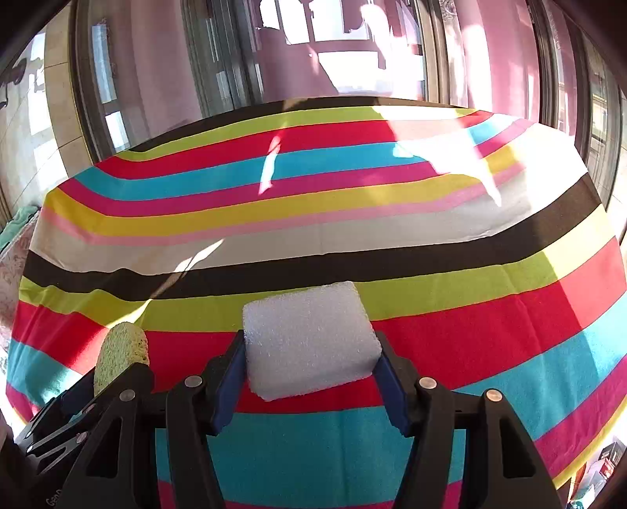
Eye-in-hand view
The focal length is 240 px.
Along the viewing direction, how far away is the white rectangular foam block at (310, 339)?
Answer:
10.3 cm
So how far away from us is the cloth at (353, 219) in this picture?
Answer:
27.2 cm
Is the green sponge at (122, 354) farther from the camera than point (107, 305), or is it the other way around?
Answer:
Point (107, 305)
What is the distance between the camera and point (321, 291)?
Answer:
12.3 cm
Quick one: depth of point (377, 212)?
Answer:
27.5 cm
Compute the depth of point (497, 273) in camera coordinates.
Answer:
18.2 cm
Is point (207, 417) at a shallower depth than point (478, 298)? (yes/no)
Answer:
Yes
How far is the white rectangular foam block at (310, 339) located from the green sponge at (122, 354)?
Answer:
11.7 cm
